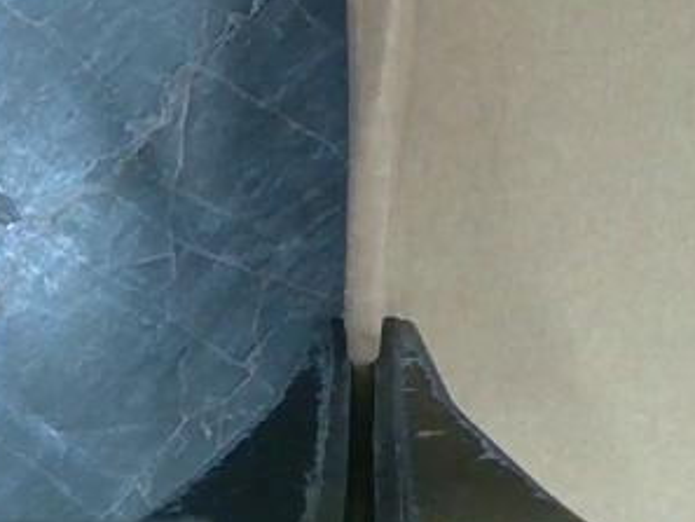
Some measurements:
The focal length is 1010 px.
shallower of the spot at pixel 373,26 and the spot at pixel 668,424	the spot at pixel 373,26
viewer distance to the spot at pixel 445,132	15.4 cm
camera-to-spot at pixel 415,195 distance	15.6 cm
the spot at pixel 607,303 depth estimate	16.7 cm
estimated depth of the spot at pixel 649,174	16.1 cm
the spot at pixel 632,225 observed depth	16.3 cm
